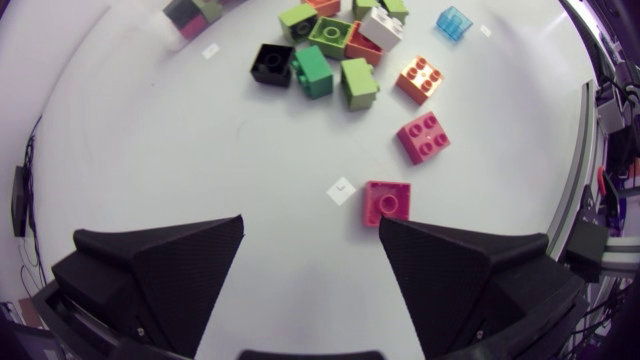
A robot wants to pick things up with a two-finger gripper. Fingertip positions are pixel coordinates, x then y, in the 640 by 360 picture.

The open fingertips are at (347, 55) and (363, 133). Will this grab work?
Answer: Yes

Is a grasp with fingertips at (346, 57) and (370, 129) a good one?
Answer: Yes

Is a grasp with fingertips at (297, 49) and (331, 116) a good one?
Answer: No

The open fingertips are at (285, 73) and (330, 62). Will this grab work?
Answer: Yes

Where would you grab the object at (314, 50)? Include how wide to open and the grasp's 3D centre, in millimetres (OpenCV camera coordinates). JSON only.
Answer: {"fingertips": [[312, 45], [320, 119]], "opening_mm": 76, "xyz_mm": [5, -72, 185]}

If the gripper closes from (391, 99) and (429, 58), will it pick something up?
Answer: Yes

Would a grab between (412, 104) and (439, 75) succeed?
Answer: Yes

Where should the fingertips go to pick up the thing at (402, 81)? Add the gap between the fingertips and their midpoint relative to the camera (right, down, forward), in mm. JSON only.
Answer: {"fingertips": [[400, 106], [433, 62]], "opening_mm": 66, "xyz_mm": [98, -73, 180]}

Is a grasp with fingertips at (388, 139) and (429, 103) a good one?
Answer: No

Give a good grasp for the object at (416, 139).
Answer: [[396, 154], [443, 125]]

